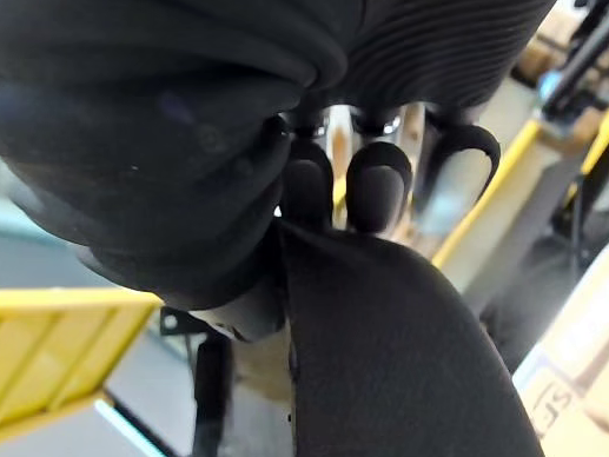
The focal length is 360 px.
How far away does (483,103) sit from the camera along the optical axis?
95 millimetres

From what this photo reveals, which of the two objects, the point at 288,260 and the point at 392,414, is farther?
the point at 288,260

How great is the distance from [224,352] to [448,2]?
0.513ft

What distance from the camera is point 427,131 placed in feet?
0.349

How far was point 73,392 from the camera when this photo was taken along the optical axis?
849 millimetres

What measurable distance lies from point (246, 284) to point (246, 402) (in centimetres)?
4.9

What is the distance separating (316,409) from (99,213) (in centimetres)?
4.9

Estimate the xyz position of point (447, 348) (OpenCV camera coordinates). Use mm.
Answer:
(28, 24, 68)

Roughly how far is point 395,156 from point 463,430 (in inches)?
2.86

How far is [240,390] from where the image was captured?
118 mm

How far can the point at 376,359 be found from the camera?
0.065 meters

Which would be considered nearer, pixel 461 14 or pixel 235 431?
pixel 461 14

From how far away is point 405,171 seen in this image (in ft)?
0.349

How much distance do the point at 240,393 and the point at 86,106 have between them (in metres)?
0.100

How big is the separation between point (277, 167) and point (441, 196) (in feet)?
0.210

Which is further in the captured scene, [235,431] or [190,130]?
[235,431]

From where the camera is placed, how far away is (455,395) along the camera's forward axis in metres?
0.061

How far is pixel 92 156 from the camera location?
5.1 cm

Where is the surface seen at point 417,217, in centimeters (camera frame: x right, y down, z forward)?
(4.0, -0.4, 12.4)

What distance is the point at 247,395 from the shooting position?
117mm

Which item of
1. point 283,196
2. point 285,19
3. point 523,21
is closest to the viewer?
point 285,19

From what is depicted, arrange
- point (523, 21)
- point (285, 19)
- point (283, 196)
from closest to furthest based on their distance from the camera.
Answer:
point (285, 19)
point (523, 21)
point (283, 196)

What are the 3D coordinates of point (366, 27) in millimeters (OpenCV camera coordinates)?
(12, -37, 67)
